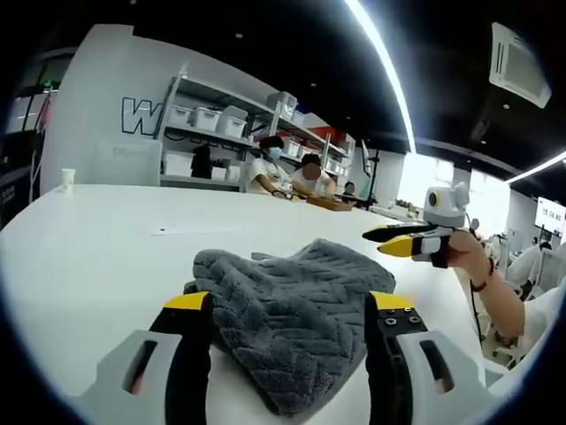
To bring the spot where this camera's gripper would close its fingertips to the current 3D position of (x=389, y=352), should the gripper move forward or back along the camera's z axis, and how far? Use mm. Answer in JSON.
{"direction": "back", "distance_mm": 75}

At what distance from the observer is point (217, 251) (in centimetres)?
17.4

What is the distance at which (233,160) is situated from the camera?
2763 mm

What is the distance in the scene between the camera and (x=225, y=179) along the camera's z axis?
8.238ft

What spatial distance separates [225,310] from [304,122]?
4.354 meters

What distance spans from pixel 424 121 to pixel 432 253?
437.9 cm

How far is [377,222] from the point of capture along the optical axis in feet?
3.636

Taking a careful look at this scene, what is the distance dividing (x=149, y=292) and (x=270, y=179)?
165.0cm

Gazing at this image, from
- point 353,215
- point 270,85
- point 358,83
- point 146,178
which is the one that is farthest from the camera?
point 270,85

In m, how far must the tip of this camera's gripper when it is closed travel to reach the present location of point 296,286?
0.064

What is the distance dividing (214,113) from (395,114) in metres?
3.570

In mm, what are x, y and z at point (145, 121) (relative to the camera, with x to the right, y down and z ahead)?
(-1774, -1140, 1652)

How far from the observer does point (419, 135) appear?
3594mm

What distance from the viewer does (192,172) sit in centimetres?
212.6

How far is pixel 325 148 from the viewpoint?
11.732 ft

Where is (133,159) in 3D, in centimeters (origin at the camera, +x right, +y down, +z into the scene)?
(-78.5, -27.0, 69.9)

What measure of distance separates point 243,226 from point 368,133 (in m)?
5.380

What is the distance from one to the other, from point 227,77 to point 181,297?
3.191 meters

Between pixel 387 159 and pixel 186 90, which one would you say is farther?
pixel 387 159

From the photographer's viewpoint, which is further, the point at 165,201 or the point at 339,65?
the point at 339,65

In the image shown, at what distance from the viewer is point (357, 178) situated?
17.253 ft

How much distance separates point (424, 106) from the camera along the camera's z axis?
2.372 m

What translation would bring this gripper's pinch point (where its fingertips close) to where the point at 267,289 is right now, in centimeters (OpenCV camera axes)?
(-1.6, 2.4, 4.6)

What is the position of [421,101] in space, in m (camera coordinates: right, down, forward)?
(2.437, -1.999, 2.263)

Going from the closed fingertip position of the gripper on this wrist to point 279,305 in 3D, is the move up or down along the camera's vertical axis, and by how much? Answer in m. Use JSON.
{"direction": "down", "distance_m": 0.028}

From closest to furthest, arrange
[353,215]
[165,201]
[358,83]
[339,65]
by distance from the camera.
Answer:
[165,201] < [353,215] < [339,65] < [358,83]
